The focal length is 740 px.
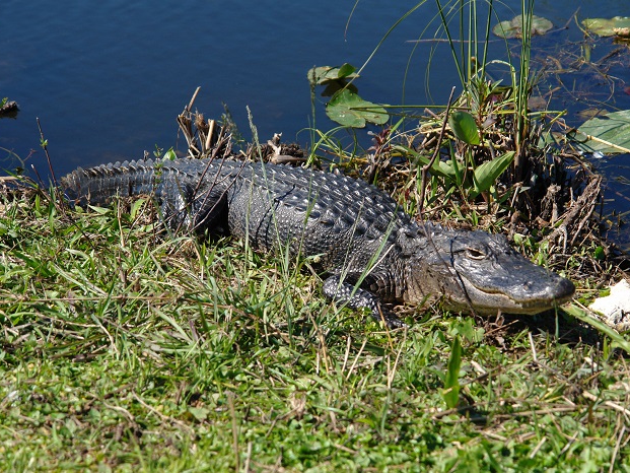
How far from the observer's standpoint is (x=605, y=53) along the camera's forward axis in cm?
809

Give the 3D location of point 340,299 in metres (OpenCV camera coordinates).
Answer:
(0.15, 0.37, 4.24)

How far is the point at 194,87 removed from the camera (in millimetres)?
7585

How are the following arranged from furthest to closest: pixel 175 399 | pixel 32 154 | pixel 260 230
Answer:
1. pixel 32 154
2. pixel 260 230
3. pixel 175 399

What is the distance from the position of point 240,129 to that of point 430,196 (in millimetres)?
2454

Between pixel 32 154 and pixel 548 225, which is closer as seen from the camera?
pixel 548 225

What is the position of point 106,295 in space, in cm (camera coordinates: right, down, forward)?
(-106, 30, 373)

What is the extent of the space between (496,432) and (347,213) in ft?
6.65

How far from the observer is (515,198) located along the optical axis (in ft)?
16.4

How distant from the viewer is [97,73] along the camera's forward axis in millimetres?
7821

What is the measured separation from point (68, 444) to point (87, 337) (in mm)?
696

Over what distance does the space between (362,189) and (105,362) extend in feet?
7.47

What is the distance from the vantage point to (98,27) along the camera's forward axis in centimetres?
856

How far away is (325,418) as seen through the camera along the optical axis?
3.11m

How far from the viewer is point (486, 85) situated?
5.27 m

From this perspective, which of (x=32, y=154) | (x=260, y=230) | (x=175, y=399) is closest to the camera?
(x=175, y=399)

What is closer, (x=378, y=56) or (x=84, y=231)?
(x=84, y=231)

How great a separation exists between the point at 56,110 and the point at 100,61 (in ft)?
3.29

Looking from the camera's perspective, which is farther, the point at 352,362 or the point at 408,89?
the point at 408,89

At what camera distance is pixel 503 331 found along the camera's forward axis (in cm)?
394

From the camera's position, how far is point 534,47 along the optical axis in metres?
8.28

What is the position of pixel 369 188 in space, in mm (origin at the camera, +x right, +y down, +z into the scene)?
(381, -335, 5109)

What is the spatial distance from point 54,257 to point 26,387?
1.18 meters
